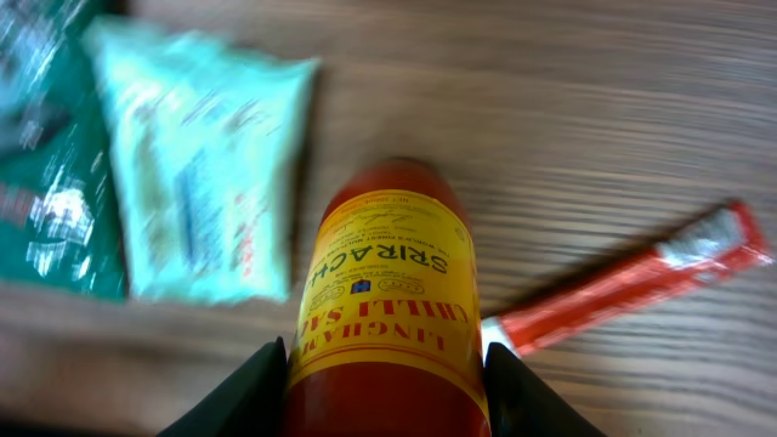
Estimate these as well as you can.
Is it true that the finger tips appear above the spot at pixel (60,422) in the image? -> yes
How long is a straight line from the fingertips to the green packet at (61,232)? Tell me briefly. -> approx 19.2 cm
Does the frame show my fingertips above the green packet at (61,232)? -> no
